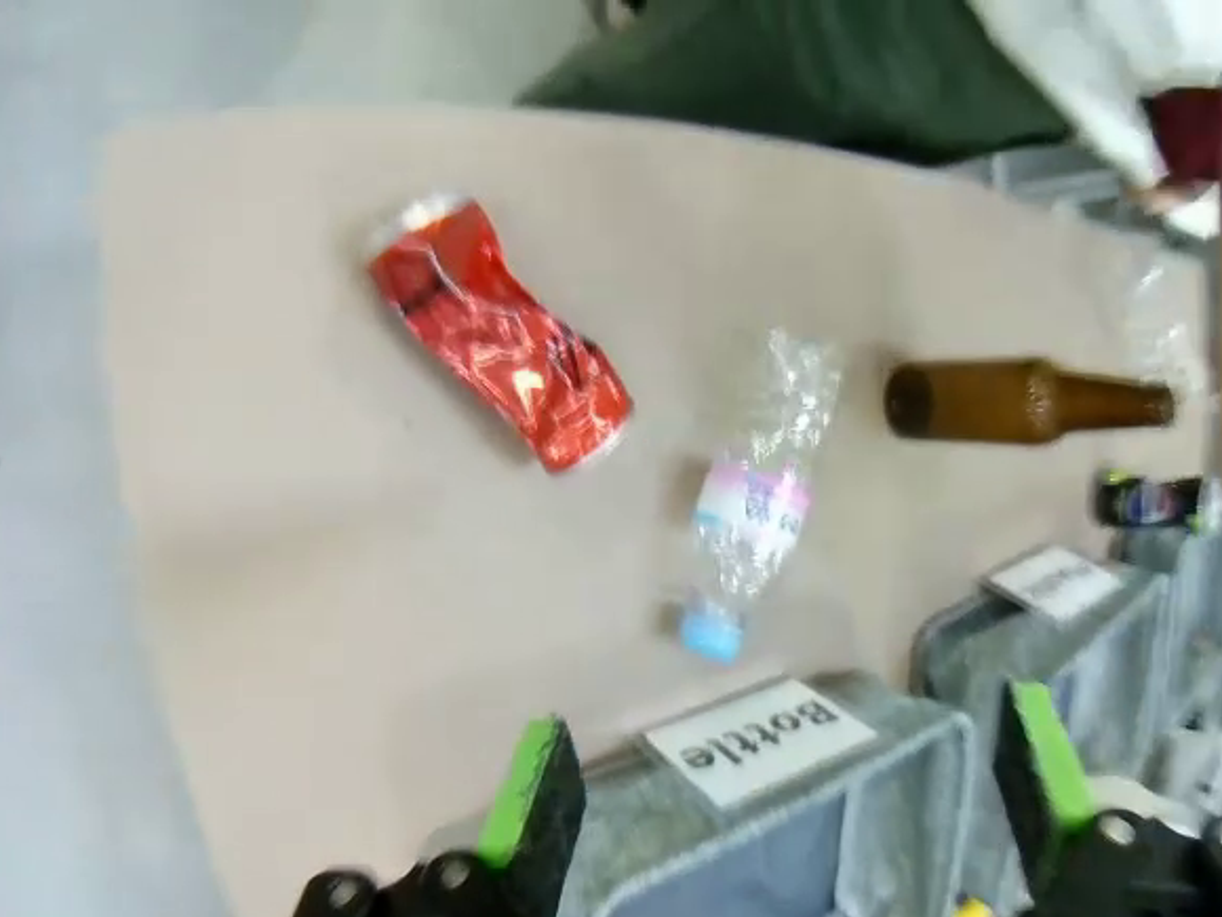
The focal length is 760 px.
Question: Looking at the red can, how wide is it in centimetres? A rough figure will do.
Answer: The red can has a width of 4 cm.

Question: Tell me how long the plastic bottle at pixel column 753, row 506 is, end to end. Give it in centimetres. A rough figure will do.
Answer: Taking its longest dimension, the plastic bottle at pixel column 753, row 506 measures about 17 cm.

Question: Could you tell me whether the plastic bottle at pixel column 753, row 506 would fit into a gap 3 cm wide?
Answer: No.

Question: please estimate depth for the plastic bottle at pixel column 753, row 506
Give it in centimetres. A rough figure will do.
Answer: The scene depth at the plastic bottle at pixel column 753, row 506 is 37 cm.

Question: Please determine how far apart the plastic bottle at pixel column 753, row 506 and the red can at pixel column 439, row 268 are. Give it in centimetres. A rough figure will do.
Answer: The red can at pixel column 439, row 268 lies at a distance from the plastic bottle at pixel column 753, row 506 of about 19 cm.

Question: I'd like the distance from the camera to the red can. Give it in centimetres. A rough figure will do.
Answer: The distance between the camera and the red can comes out to 28 cm.

